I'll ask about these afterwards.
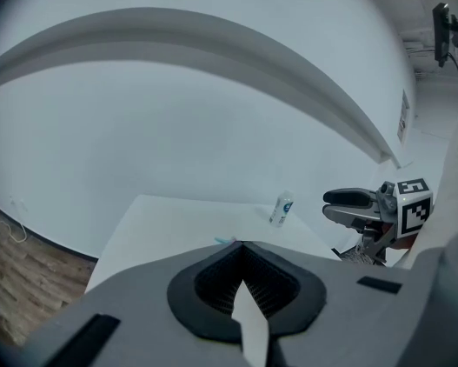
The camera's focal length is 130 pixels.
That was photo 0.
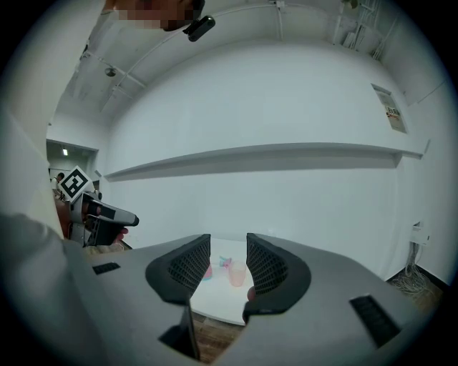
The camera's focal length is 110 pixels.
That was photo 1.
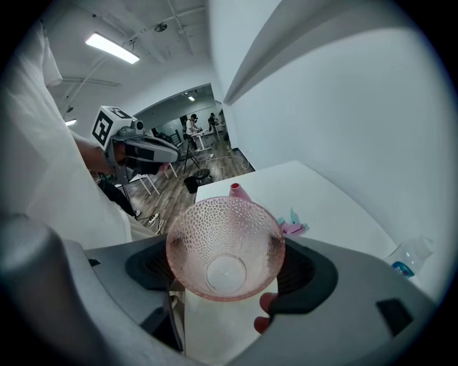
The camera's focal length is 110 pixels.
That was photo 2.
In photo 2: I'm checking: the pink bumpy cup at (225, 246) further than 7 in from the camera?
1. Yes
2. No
2.

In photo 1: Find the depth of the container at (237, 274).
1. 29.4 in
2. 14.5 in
2.

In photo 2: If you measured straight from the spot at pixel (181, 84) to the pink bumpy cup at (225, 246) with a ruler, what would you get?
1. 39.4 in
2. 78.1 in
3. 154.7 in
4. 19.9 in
3.

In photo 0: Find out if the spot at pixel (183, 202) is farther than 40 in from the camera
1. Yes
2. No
2.

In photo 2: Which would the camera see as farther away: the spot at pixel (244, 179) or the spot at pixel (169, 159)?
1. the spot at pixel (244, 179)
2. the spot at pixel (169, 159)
1.

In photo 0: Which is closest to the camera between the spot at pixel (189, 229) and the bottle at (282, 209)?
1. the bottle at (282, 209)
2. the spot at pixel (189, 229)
2.

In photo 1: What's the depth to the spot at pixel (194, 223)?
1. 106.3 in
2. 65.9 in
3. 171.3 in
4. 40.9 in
4.

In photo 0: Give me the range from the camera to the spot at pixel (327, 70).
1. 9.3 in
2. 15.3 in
2.

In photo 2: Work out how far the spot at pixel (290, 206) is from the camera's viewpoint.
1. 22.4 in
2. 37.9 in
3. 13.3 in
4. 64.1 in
3.

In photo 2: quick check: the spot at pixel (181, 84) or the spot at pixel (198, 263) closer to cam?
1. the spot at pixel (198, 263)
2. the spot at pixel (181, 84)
1.

